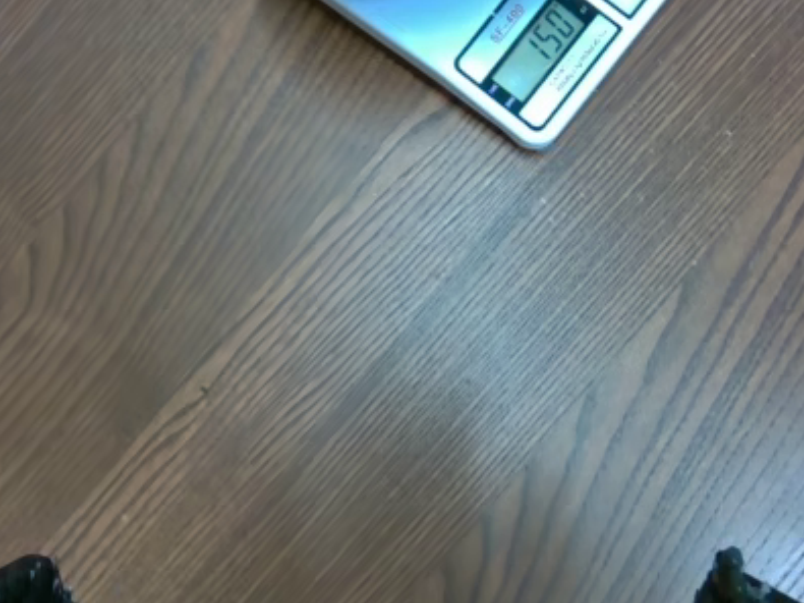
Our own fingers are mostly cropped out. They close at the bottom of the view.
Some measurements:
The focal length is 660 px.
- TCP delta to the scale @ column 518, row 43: 2.7 inches right, 2.6 inches up and 11.5 inches forward
